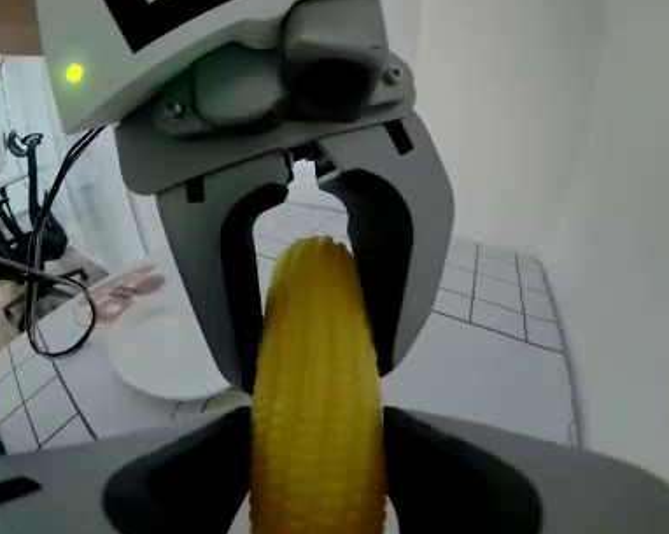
Operator: How far away does the corn cob located at [316, 415] sit from the point where this was shot, in millimetres? Return JSON.
Robot: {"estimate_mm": 62}
Operator: In three-dimensional space, how far apart are the white plate located at [170, 349] and the corn cob located at [316, 415], in millimetres? Return JSON.
Robot: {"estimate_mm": 226}
Operator: Is it the spot at pixel [72, 319] or the spot at pixel [438, 116] that's closer to the camera? Return JSON.
Robot: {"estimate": "spot at pixel [72, 319]"}
